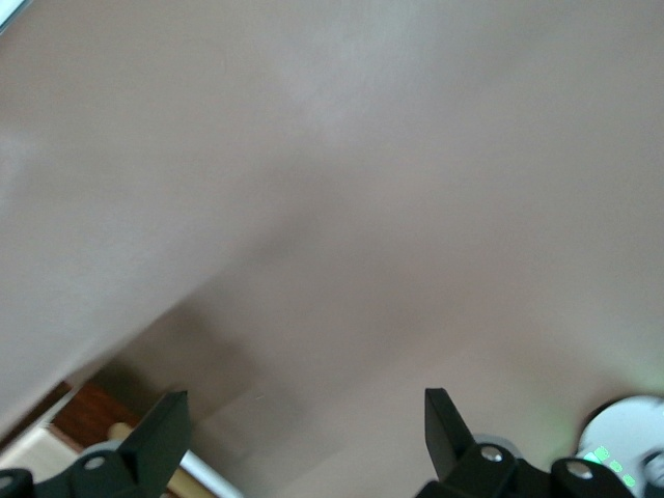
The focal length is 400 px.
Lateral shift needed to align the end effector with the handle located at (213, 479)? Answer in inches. left by 5 in
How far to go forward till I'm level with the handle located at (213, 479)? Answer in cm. about 30 cm
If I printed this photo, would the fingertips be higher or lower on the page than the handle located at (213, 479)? higher
